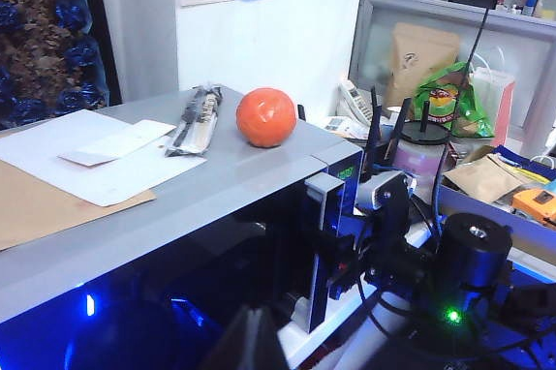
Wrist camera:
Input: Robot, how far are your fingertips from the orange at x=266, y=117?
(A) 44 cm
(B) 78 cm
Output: (A)
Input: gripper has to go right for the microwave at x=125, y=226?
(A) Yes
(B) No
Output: (B)
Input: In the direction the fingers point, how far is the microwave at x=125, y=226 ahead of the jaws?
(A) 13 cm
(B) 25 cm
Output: (B)
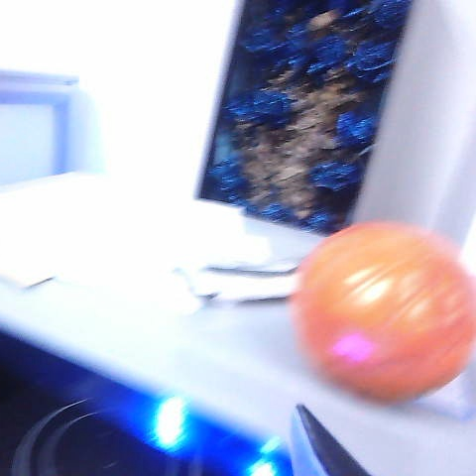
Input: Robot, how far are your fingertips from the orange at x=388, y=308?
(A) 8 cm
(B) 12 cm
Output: (B)
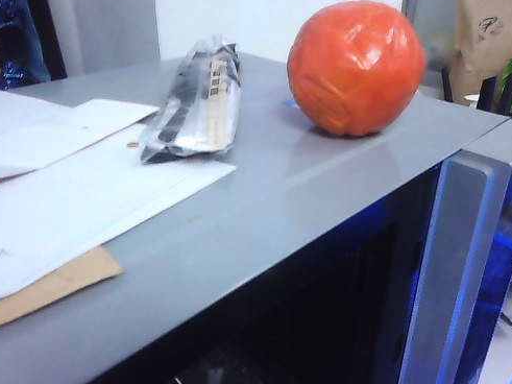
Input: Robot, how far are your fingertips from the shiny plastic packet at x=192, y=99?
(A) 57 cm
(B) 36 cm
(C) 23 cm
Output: (C)
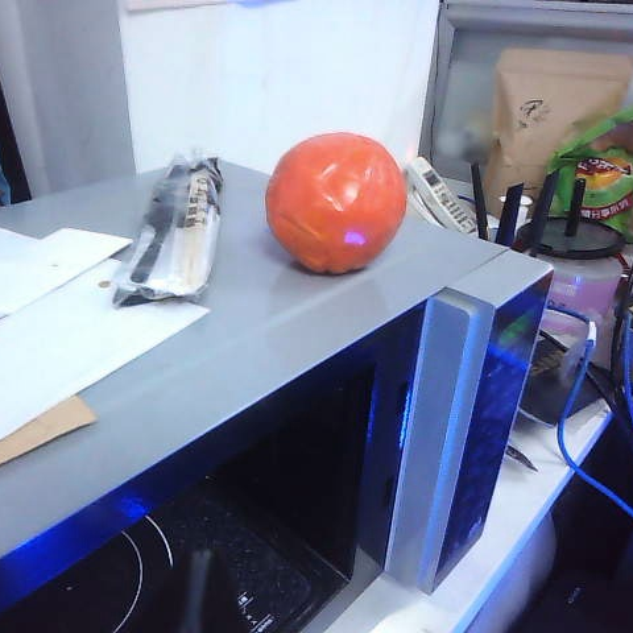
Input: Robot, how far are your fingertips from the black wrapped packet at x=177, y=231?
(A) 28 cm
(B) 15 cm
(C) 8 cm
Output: (A)
